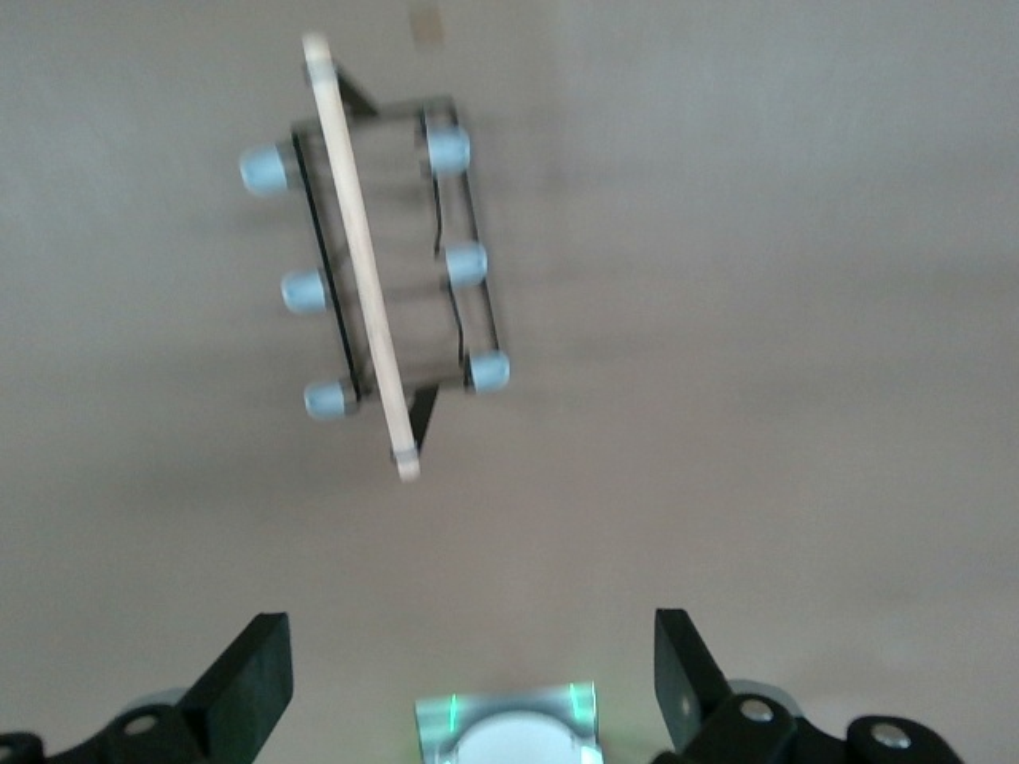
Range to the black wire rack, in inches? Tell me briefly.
From the lens, the black wire rack is about 19.2in away.
